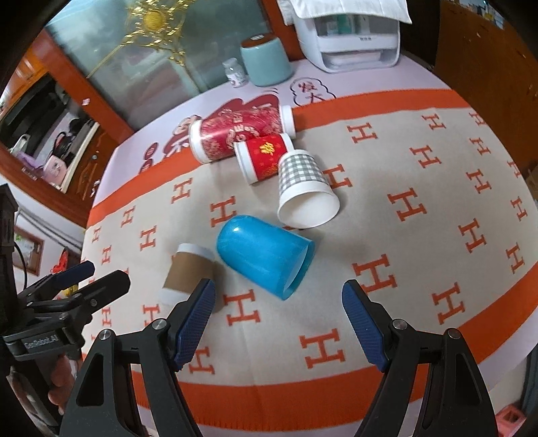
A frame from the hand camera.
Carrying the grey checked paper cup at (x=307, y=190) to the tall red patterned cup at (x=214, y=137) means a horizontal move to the left in the frame.
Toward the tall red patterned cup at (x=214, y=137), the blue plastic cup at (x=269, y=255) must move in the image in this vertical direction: up.
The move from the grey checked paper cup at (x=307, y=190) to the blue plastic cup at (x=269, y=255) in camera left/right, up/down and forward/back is 0.039 meters to the left, 0.068 meters down and 0.003 meters back.
